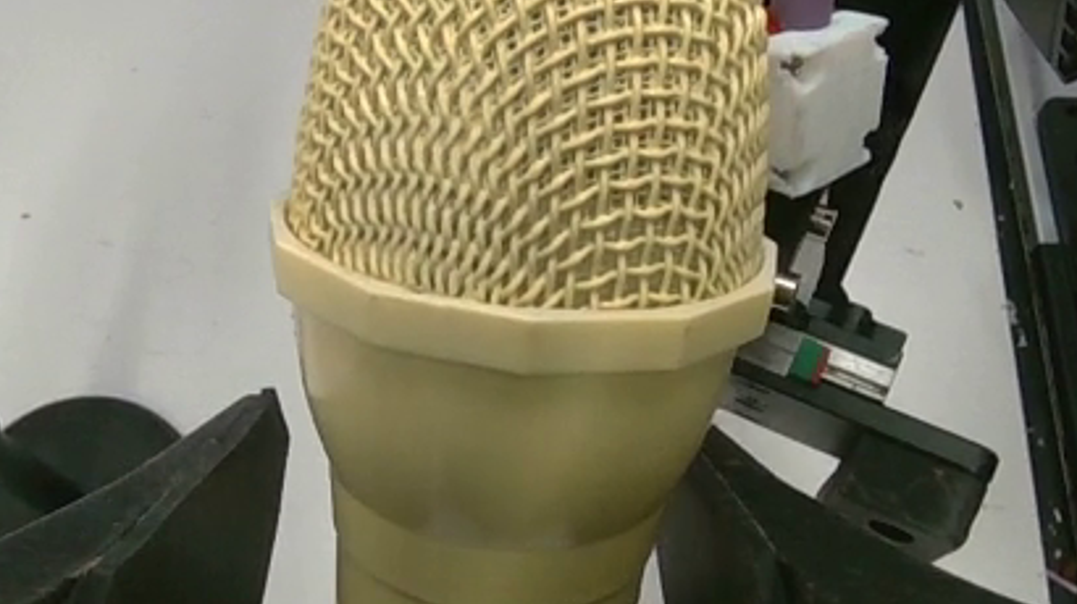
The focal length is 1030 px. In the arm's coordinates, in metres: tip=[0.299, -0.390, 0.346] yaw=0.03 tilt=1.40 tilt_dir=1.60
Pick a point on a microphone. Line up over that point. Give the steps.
Microphone: pixel (529, 258)
Where the gripper would land: (464, 425)
Gap right in the image ≈ 0.010 m
Gap up in the image ≈ -0.008 m (as if seen from straight overhead; perspective puts the point's pixel above the landing spot)
Image right, in the arm's axes = (cos(yaw), sin(yaw)) = (cos(0.03), sin(0.03)) = (1.000, 0.030)
Image up, in the arm's axes = (-sin(yaw), cos(yaw)) = (-0.030, 1.000)
Move = gap right × image right + gap up × image up = 0.010 × (1.000, 0.030) + (-0.008) × (-0.030, 1.000) = (0.010, -0.008) m
New position = tip + move = (0.299, -0.390) + (0.010, -0.008) = (0.309, -0.398) m
Length of the move = √(0.010² + (-0.008)²) = 0.013 m
Lined up already (within 0.02 m)? 0.013 < 0.02, so yes
